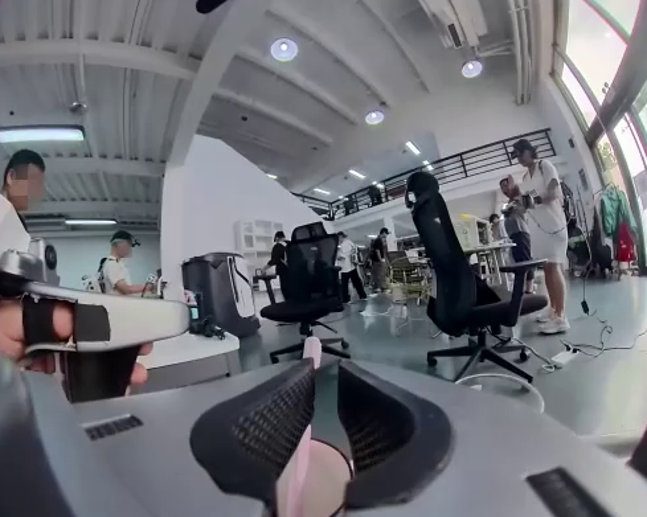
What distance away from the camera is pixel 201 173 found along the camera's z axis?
130.57 inches

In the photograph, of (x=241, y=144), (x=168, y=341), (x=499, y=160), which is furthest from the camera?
(x=241, y=144)

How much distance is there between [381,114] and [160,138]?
5.501 metres

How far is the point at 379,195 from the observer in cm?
742.7

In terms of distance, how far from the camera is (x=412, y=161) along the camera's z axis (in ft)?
22.937

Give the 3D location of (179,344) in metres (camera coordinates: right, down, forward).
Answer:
(-0.590, 0.349, 0.676)

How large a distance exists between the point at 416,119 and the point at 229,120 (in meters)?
6.364

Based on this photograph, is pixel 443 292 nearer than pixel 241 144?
Yes

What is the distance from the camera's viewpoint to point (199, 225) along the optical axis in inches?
124.28

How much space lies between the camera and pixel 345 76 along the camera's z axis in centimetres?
485.0

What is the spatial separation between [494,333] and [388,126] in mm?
7683

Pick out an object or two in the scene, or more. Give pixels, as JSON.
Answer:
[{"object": "toothbrush", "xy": [299, 448]}, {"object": "cup", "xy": [318, 511]}]

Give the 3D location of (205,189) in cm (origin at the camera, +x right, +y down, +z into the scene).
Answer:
(-221.1, -129.6, 335.0)

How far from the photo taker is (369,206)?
24.085 ft

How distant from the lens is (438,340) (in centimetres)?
155.4

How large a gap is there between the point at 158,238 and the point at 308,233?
16.707 feet

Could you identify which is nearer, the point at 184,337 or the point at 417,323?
the point at 184,337

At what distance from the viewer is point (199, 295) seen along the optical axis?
921 millimetres
